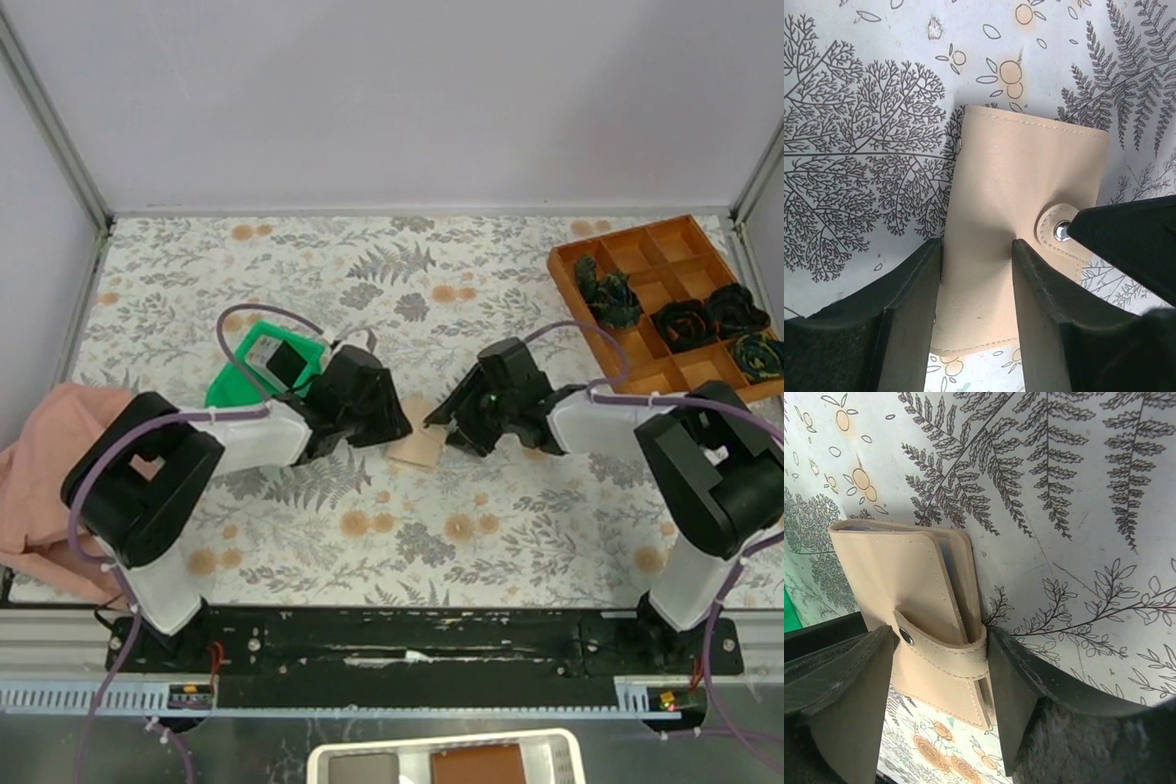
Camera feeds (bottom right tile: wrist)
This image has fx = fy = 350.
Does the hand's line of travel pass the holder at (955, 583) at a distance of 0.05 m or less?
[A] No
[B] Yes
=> [B]
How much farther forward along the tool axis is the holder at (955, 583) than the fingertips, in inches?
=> 0.4 in
